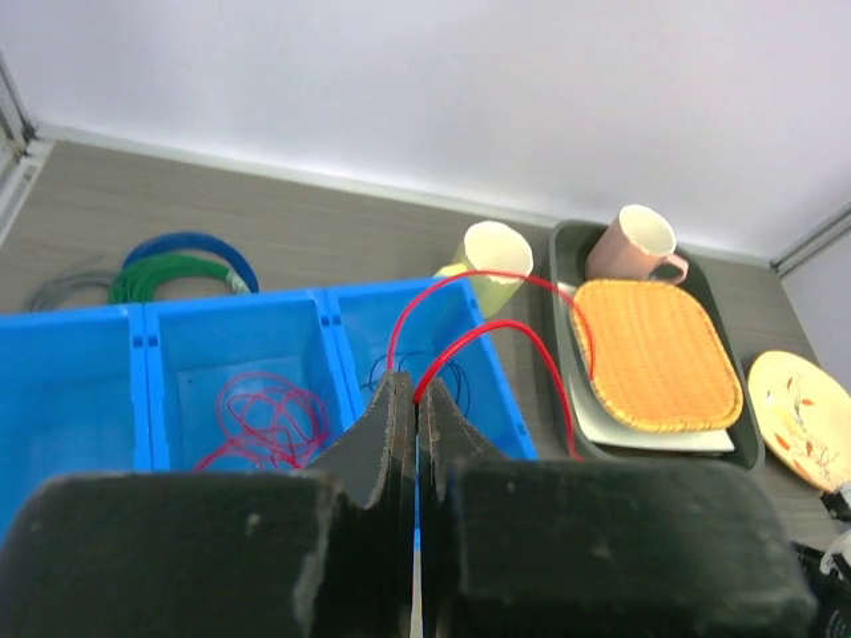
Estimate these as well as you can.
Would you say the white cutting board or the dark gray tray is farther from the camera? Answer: the dark gray tray
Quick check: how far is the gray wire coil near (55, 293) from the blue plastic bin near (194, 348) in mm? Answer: 173mm
